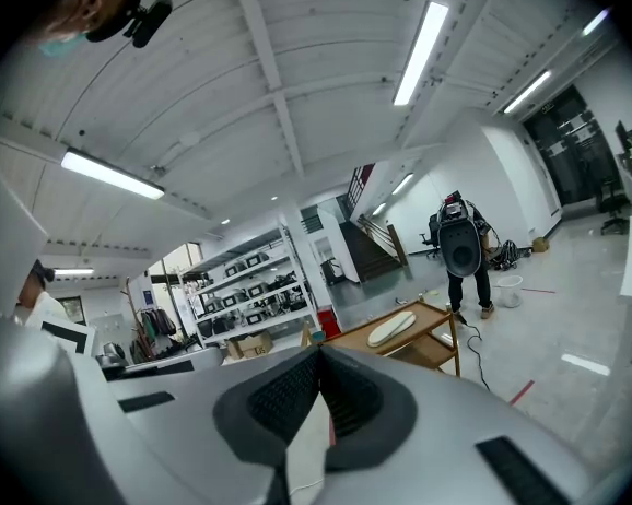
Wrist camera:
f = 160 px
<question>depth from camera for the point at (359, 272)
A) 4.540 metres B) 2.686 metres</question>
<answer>A) 4.540 metres</answer>
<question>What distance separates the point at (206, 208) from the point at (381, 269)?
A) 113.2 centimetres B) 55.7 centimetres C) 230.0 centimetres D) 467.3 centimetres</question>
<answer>D) 467.3 centimetres</answer>
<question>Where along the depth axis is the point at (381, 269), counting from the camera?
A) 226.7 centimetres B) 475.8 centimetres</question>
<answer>B) 475.8 centimetres</answer>
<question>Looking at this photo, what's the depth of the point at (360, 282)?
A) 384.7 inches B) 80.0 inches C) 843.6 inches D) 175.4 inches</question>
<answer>D) 175.4 inches</answer>
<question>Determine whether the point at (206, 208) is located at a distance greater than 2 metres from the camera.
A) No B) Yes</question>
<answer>B) Yes</answer>
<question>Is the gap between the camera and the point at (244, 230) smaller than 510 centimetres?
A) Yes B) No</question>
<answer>B) No</answer>
